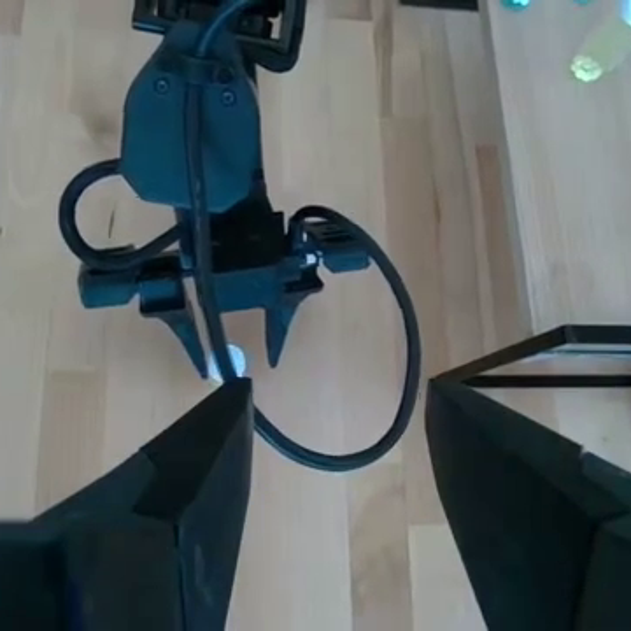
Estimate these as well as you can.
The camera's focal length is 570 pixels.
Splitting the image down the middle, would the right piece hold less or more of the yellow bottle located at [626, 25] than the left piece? more
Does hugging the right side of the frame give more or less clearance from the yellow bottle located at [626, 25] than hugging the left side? less
